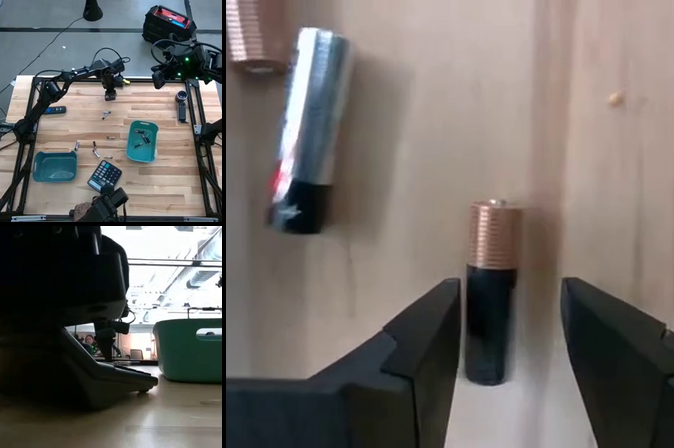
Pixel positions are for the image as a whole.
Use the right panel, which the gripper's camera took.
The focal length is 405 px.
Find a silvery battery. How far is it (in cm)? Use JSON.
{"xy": [309, 130], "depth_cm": 9.3}
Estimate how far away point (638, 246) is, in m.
0.114
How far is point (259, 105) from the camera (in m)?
0.103
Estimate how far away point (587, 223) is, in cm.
11.2
